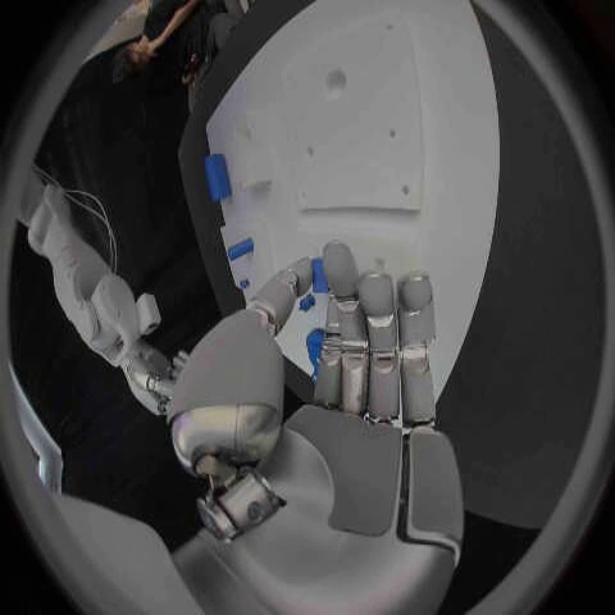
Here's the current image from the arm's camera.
> Tell me the distance between the task board at (372, 142) and point (323, 162).
a. 42 millimeters
b. 27 millimeters
a. 42 millimeters
> How far away does point (167, 267) sit from the point where this was shot?
a. 695 millimeters
b. 413 millimeters
a. 695 millimeters
> distance camera point (260, 169)
a. 74 millimeters
b. 160 millimeters
b. 160 millimeters
> Find which of the task board at (372, 142) and point (322, 306) lies farther from the camera.
a. the task board at (372, 142)
b. point (322, 306)
b. point (322, 306)
> Tell me the distance between point (260, 169) and point (306, 114).
a. 411 millimeters
b. 70 millimeters
c. 228 millimeters
d. 126 millimeters
b. 70 millimeters
